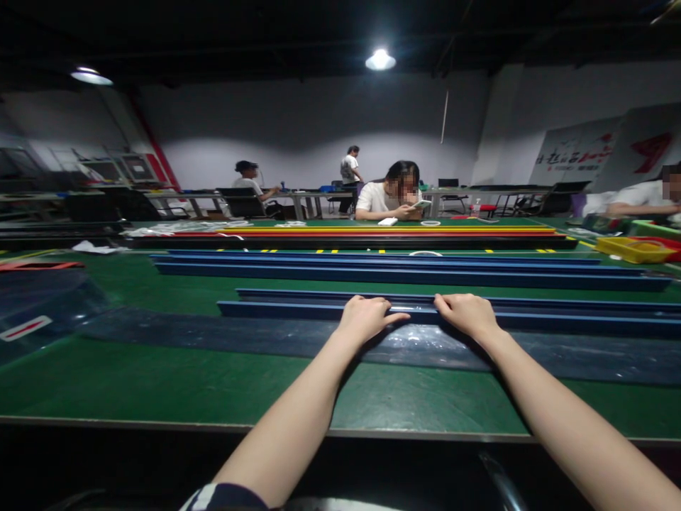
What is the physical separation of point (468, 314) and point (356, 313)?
0.172 meters

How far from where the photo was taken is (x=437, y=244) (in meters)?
0.802

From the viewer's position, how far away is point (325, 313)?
1.457 ft

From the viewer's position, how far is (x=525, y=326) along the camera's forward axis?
1.091 feet

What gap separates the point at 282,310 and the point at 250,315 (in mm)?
60

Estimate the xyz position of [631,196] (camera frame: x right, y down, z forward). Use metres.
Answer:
(1.735, -0.471, 1.119)

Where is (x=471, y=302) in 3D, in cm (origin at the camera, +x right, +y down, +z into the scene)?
(20.4, 9.7, 32.5)

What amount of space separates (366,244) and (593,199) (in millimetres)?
1930

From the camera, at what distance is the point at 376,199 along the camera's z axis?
1472 mm

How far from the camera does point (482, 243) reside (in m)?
0.788

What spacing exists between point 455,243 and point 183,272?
34.68 inches

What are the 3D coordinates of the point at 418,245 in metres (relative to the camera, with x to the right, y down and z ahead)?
(0.295, -0.050, 0.811)

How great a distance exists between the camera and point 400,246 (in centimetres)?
81.9

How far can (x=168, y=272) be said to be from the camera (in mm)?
696

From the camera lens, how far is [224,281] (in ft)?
2.029

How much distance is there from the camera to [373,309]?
1.135 ft
